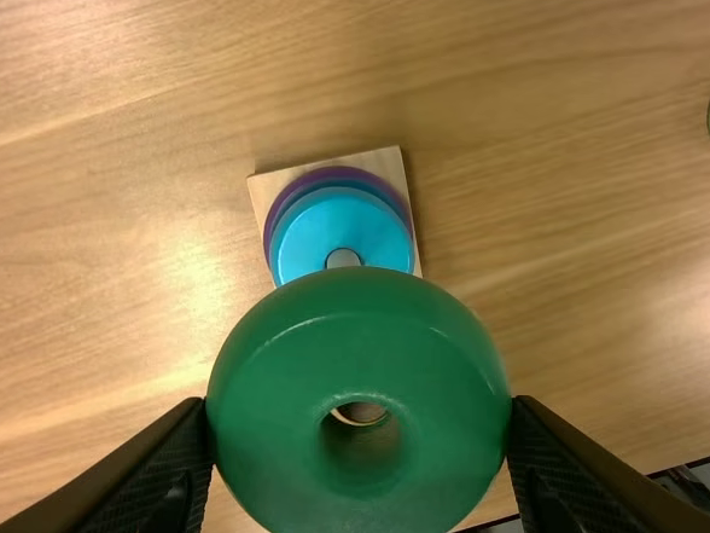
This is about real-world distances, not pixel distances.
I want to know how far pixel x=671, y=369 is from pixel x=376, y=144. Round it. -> 0.26 meters
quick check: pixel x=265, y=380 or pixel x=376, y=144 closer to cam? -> Pixel x=265, y=380
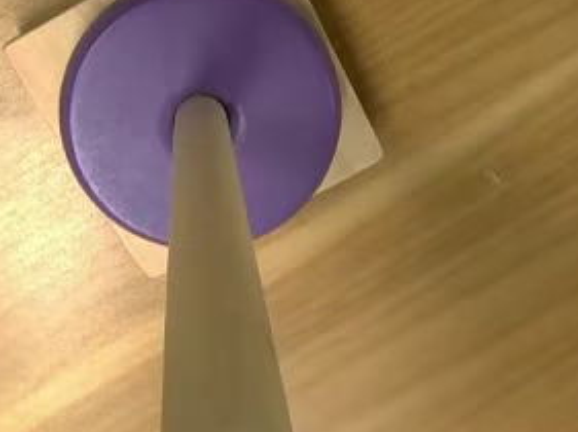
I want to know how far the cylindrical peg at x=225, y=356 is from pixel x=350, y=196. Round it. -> 0.18 meters
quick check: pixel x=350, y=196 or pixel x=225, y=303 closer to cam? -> Pixel x=225, y=303
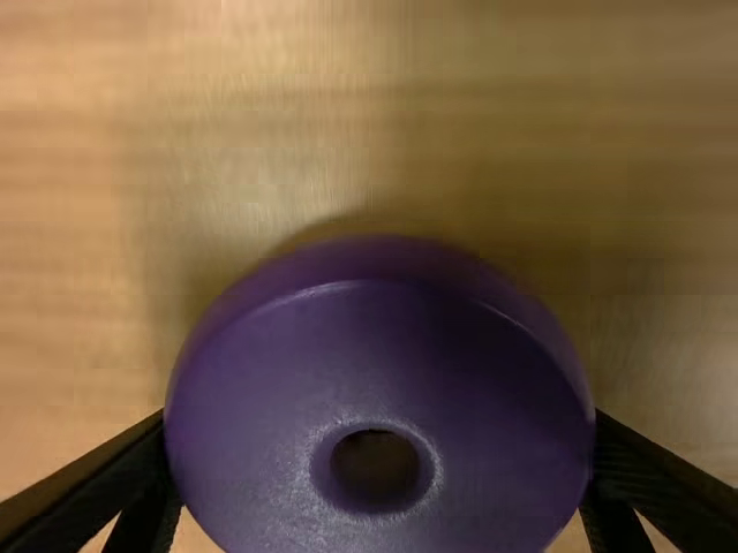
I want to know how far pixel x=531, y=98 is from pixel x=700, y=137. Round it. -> 0.03 meters
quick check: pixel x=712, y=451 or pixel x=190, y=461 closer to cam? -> Pixel x=190, y=461
